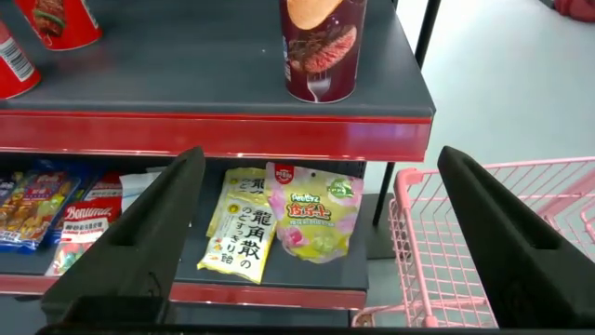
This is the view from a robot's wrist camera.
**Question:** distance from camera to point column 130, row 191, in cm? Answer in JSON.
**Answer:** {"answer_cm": 67.9}

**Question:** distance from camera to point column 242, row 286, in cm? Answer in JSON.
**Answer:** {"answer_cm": 58.4}

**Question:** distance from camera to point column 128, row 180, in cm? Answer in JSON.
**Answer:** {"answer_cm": 69.0}

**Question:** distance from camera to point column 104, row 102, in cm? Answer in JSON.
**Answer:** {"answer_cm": 27.5}

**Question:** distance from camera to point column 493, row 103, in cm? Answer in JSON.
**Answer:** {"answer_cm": 197.7}

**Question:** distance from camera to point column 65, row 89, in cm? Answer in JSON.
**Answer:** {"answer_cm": 29.5}

